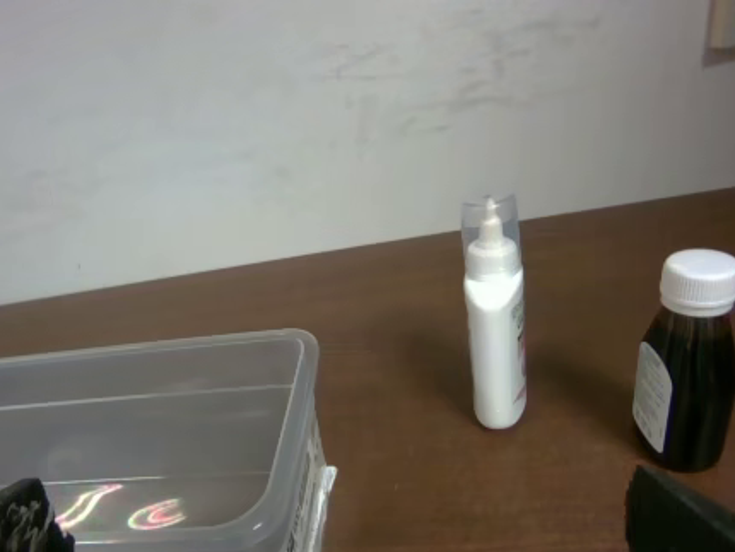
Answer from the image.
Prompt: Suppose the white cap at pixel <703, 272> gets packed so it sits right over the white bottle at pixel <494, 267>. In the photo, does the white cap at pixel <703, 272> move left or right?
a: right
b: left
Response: b

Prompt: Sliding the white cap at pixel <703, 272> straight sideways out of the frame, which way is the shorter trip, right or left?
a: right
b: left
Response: a

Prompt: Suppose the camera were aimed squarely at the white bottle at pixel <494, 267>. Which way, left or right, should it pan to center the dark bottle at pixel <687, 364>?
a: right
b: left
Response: a

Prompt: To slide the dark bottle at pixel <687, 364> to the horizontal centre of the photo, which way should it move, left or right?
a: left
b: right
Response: a

